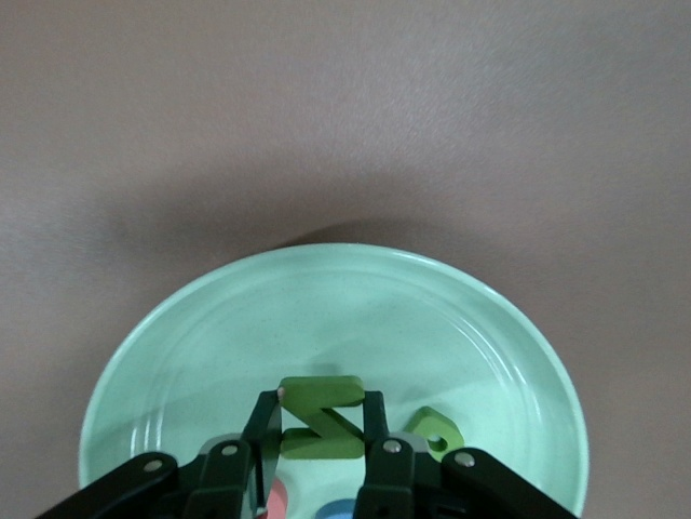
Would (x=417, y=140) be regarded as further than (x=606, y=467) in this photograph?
No

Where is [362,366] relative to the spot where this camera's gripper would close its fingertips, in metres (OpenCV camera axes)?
(0.017, -0.015, 0.014)

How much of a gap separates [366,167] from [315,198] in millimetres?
23

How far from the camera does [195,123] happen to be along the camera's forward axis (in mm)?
159

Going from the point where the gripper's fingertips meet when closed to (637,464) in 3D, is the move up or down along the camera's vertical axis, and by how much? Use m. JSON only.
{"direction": "down", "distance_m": 0.035}

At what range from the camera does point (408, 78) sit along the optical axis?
156 millimetres

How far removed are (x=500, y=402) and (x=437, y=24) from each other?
6.04 inches

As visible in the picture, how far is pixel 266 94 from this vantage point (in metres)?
0.157

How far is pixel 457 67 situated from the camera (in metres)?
0.156

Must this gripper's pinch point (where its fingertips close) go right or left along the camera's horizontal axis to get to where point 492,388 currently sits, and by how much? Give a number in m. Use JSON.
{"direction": "right", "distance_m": 0.073}

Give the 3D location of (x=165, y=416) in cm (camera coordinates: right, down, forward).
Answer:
(-7.8, 6.6, 17.7)

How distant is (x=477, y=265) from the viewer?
0.565 feet

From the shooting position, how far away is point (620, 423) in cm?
18.9

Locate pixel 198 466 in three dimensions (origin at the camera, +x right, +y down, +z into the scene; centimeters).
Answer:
(-4.2, 5.7, 11.6)

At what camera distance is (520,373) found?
16.9 centimetres

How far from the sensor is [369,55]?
0.507ft

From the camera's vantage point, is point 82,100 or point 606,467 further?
point 606,467

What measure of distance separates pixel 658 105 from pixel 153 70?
0.192 m

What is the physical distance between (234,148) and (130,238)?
0.185 ft

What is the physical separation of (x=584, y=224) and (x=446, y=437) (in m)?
0.106

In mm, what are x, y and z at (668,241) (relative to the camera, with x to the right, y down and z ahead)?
(132, -8, 171)

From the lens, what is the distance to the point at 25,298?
17.3 cm

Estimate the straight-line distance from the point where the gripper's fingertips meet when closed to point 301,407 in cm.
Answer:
1.5

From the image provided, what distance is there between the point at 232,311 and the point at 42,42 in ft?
0.397
